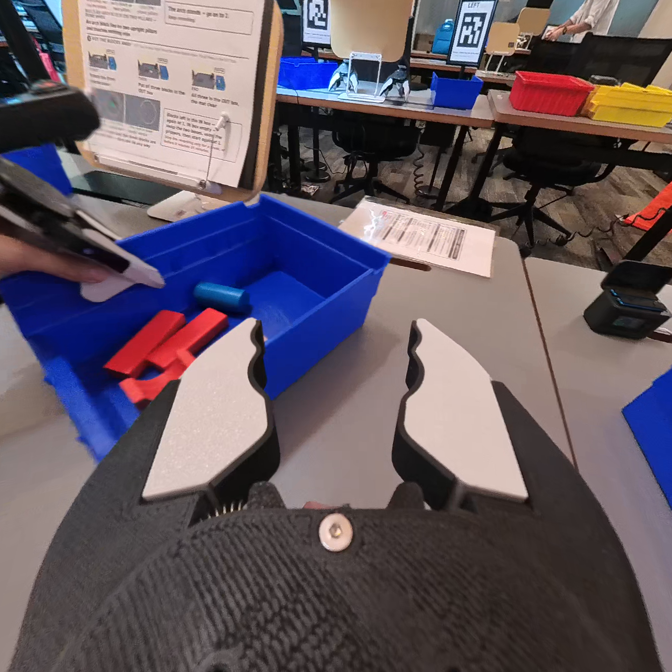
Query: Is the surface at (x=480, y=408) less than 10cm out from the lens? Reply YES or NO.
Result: YES
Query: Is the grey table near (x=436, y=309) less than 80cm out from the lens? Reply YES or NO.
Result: YES
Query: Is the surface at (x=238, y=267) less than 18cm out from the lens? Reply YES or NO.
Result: NO
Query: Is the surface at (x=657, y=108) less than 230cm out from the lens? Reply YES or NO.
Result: YES
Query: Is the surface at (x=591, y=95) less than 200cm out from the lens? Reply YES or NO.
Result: YES
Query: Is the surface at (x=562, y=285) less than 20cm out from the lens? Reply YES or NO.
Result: NO
